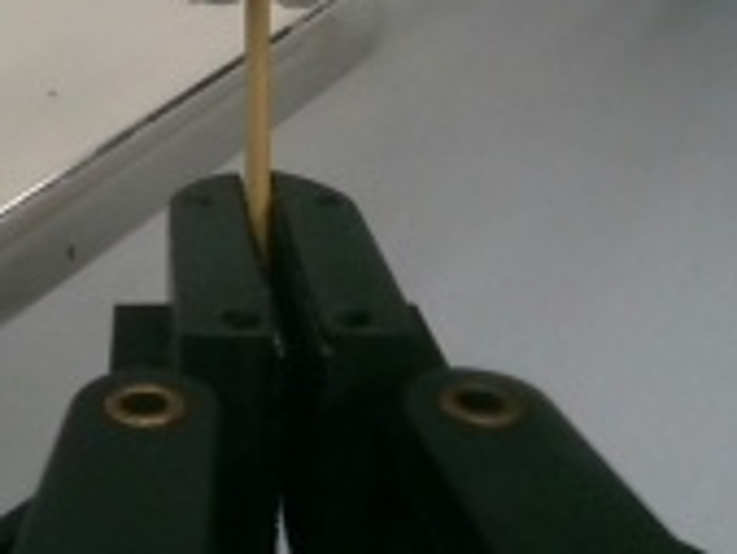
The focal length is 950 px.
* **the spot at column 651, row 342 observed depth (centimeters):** 18.1
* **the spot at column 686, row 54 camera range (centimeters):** 24.2
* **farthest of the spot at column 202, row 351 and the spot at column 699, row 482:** spot at column 699, row 482
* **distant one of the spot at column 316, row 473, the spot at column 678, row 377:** spot at column 678, row 377
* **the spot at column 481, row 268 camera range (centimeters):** 18.0
